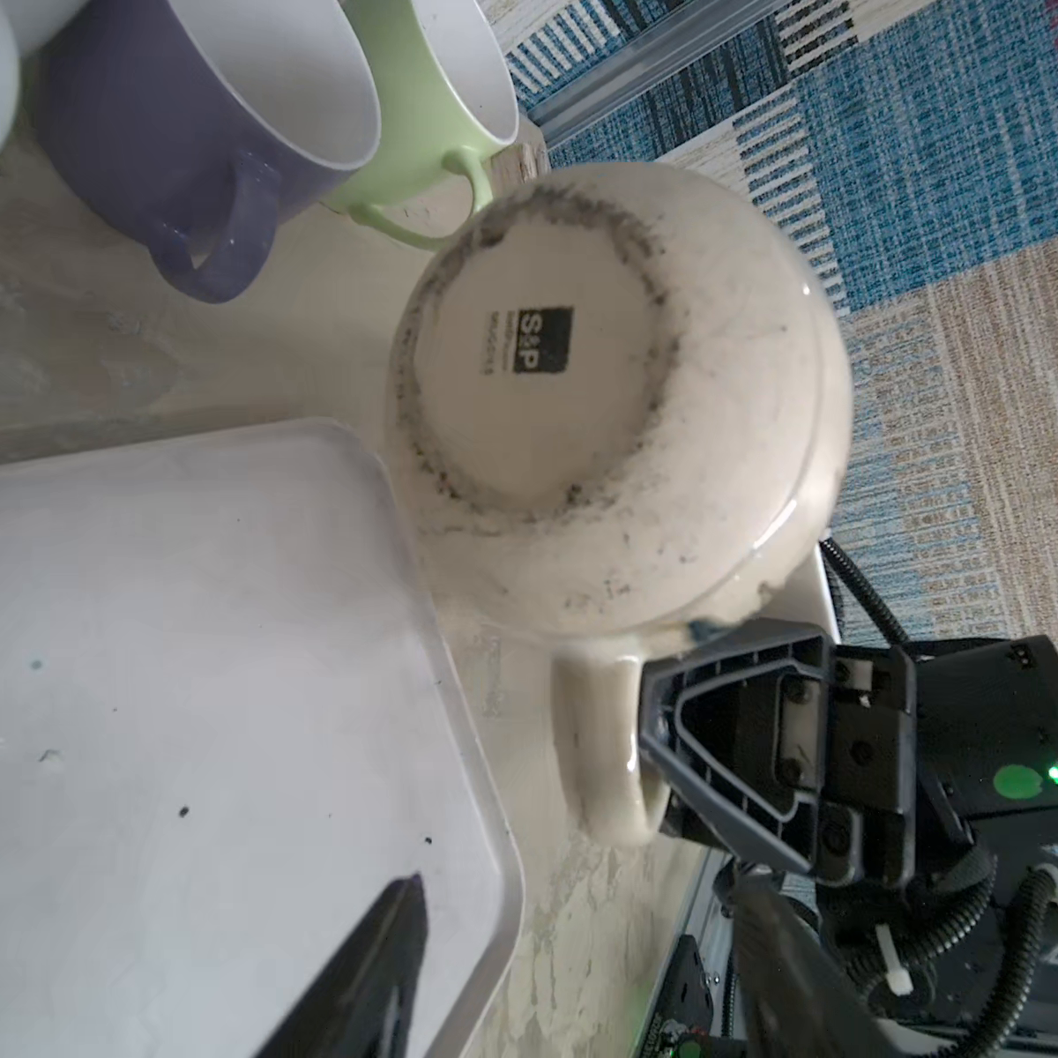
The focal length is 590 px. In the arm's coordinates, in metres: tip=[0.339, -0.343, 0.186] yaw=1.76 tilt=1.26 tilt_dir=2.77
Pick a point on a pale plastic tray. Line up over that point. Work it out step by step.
Pale plastic tray: pixel (123, 743)
Going straight down, the gripper lands at: (76, 849)
Offset right in the picture ~ 0.004 m
Offset up in the picture ~ 0.028 m
Picture right, in the arm's axes = (cos(yaw), sin(yaw)) = (cos(1.76), sin(1.76)) = (-0.188, 0.982)
Picture up, in the arm's axes = (-sin(yaw), cos(yaw)) = (-0.982, -0.188)
Move = offset right * picture right + offset up * picture up = 0.004 * (-0.188, 0.982) + 0.028 * (-0.982, -0.188) = (-0.028, -0.001) m
New position = tip + move = (0.339, -0.343) + (-0.028, -0.001) = (0.311, -0.344) m
Length of the move = sqrt((-0.028)**2 + (-0.001)**2) = 0.028 m
Lined up before the move (within 0.02 m)? 0.028 >= 0.02, so no
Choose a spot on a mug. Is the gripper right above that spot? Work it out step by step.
Mug: pixel (617, 394)
Going straight down, the gripper lands at: (76, 849)
Offset right in the picture ~ -0.022 m (measured in the arm's xy plane; from this camera angle, the point appears right of the landing spot)
Offset up in the picture ~ 0.061 m
Picture right, in the arm's axes = (cos(yaw), sin(yaw)) = (cos(1.76), sin(1.76)) = (-0.188, 0.982)
Picture up, in the arm's axes = (-sin(yaw), cos(yaw)) = (-0.982, -0.188)
Move = offset right * picture right + offset up * picture up = -0.022 * (-0.188, 0.982) + 0.061 * (-0.982, -0.188) = (-0.056, -0.033) m
New position = tip + move = (0.339, -0.343) + (-0.056, -0.033) = (0.283, -0.376) m
Length of the move = sqrt((-0.056)**2 + (-0.033)**2) = 0.065 m
Lined up (within 0.02 m)? 0.065 >= 0.02, so no
